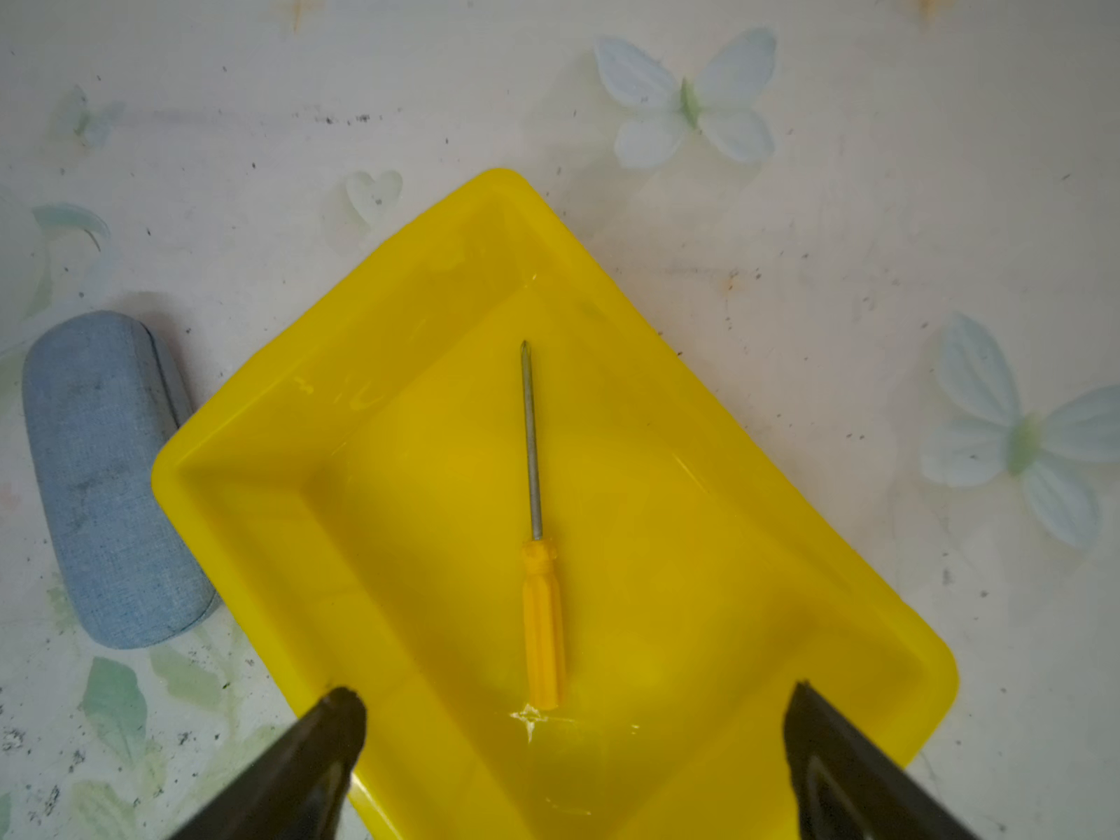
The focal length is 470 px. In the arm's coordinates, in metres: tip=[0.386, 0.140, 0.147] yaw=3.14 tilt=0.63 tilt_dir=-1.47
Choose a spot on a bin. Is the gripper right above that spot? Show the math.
Bin: at (711, 581)
Going straight down, the gripper lands at: (589, 591)
Error right in the image ≈ 0.057 m
Error up in the image ≈ 0.004 m
Image right, in the arm's axes = (cos(yaw), sin(yaw)) = (cos(3.14), sin(3.14)) = (-1.000, 0.002)
Image up, in the arm's axes = (-sin(yaw), cos(yaw)) = (-0.002, -1.000)
Move = error right × image right + error up × image up = 0.057 × (-1.000, 0.002) + 0.004 × (-0.002, -1.000) = (-0.057, -0.004) m
New position = tip + move = (0.386, 0.140) + (-0.057, -0.004) = (0.329, 0.136) m
Length of the move = √((-0.057)² + (-0.004)²) = 0.057 m
Lined up (within 0.02 m)? 0.057 ≥ 0.02, so no
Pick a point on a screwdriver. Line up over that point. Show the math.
Screwdriver: at (540, 581)
Going straight down, the gripper lands at: (589, 591)
Error right in the image ≈ -0.022 m
Error up in the image ≈ 0.006 m
Image right, in the arm's axes = (cos(yaw), sin(yaw)) = (cos(3.14), sin(3.14)) = (-1.000, 0.002)
Image up, in the arm's axes = (-sin(yaw), cos(yaw)) = (-0.002, -1.000)
Move = error right × image right + error up × image up = -0.022 × (-1.000, 0.002) + 0.006 × (-0.002, -1.000) = (0.022, -0.006) m
New position = tip + move = (0.386, 0.140) + (0.022, -0.006) = (0.408, 0.134) m
Length of the move = √(0.022² + (-0.006)²) = 0.023 m
Lined up to begin with (within 0.02 m)? 0.023 ≥ 0.02, so no
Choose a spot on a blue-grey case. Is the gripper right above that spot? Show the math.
Blue-grey case: at (106, 480)
Going straight down, the gripper lands at: (589, 591)
Error right in the image ≈ -0.222 m
Error up in the image ≈ 0.051 m
Image right, in the arm's axes = (cos(yaw), sin(yaw)) = (cos(3.14), sin(3.14)) = (-1.000, 0.002)
Image up, in the arm's axes = (-sin(yaw), cos(yaw)) = (-0.002, -1.000)
Move = error right × image right + error up × image up = -0.222 × (-1.000, 0.002) + 0.051 × (-0.002, -1.000) = (0.222, -0.051) m
New position = tip + move = (0.386, 0.140) + (0.222, -0.051) = (0.608, 0.089) m
Length of the move = √(0.222² + (-0.051)²) = 0.228 m
Lined up (within 0.02 m)? 0.228 ≥ 0.02, so no
